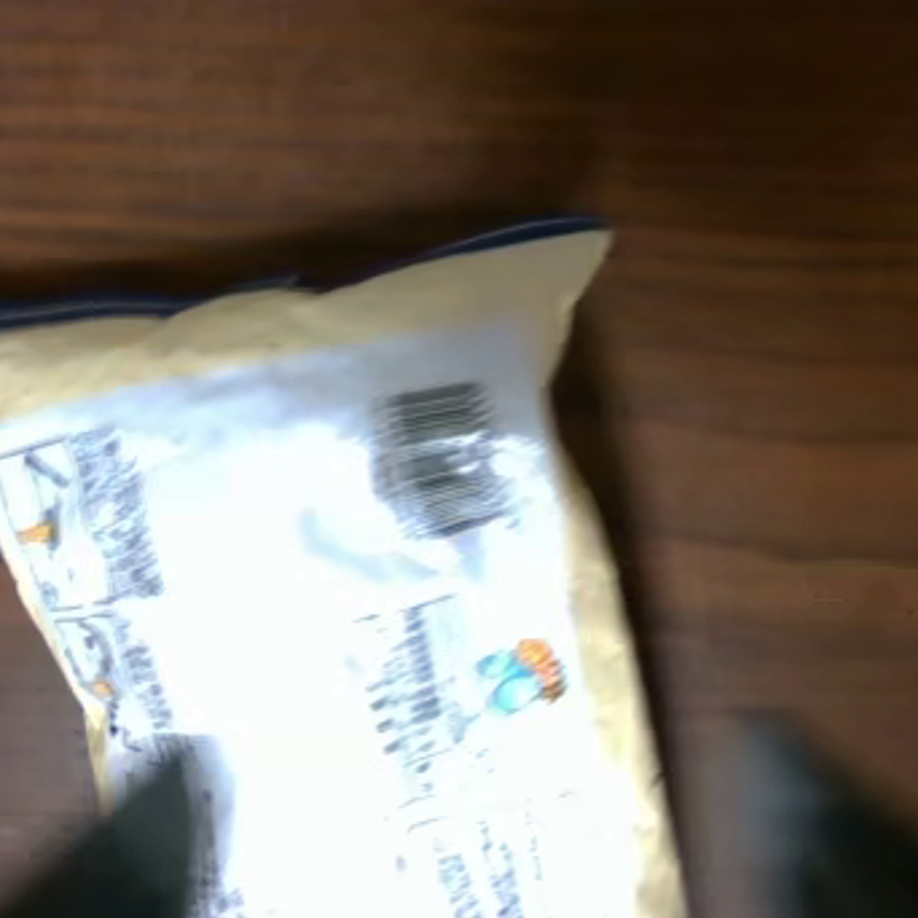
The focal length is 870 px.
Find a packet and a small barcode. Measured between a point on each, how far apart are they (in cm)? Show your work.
Packet: pixel (283, 497), depth ≈ 15.2 cm
Small barcode: pixel (444, 492), depth ≈ 15.1 cm
Difference in the image plane ≈ 2.8 cm
Depth difference = 15.2 - 15.1 = 0.1 cm
Distance = √(difference in the image plane² + depth difference²) = √(2.8² + 0.1²) = 2.8 cm
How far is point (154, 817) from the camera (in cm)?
7.5
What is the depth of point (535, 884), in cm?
17.2
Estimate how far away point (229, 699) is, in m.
0.163
